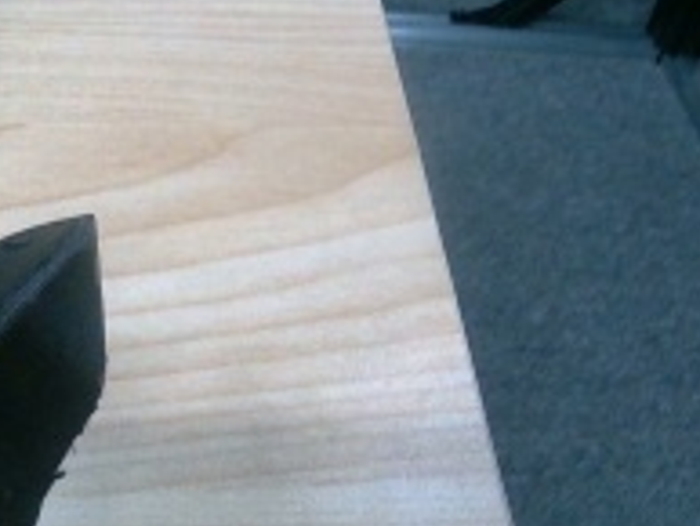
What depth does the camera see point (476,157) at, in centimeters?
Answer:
Depth: 112 centimeters.
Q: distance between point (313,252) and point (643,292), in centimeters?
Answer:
Around 92 centimeters.
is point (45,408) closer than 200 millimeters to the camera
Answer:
yes
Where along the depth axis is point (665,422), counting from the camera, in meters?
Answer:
0.88 meters from the camera.
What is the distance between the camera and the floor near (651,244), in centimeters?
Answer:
It's roughly 105 centimeters from the lens.
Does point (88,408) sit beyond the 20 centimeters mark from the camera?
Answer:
no
